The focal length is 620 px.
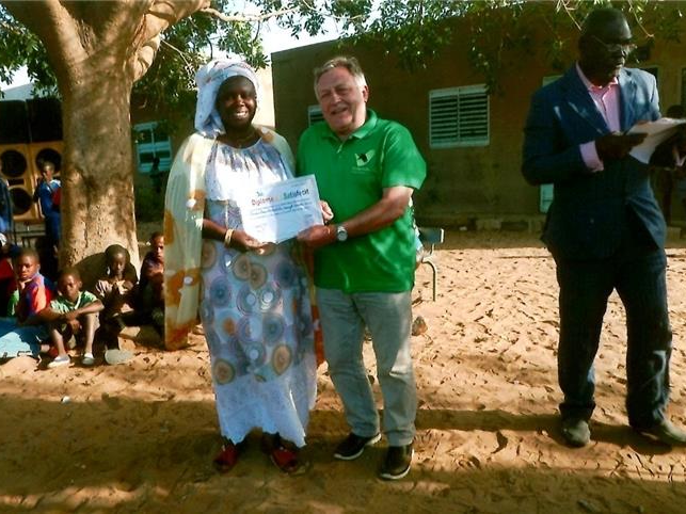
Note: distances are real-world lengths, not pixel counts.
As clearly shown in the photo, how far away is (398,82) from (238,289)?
32.2ft

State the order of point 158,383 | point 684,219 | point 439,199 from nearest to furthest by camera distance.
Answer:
point 158,383 → point 684,219 → point 439,199

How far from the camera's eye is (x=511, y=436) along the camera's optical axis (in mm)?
3056

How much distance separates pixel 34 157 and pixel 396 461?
8988 millimetres

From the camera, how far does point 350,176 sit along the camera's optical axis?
8.29ft

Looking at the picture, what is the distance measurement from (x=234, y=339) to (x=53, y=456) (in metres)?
1.26

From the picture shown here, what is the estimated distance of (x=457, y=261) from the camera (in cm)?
802

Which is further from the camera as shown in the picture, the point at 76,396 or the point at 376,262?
the point at 76,396

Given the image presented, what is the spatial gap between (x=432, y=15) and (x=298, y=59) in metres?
4.00

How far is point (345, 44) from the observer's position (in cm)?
1131

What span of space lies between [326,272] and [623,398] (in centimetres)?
191

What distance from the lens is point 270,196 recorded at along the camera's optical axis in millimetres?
2503

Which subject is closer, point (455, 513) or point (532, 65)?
point (455, 513)

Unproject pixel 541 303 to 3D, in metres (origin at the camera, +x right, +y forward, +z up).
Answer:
(1.78, 5.68, -0.42)

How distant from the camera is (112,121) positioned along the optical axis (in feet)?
16.2

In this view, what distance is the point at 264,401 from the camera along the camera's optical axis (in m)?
2.78

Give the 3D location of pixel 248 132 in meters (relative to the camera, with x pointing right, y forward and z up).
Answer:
(-0.41, 2.65, 0.53)

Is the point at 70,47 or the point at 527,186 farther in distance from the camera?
the point at 527,186

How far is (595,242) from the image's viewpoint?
105 inches

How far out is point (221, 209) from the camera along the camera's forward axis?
2.60m

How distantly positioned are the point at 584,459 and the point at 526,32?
27.4 ft

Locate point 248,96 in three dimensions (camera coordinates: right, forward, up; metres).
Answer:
(-0.39, 2.56, 0.67)

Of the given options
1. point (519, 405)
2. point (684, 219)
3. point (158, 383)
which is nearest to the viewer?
point (519, 405)
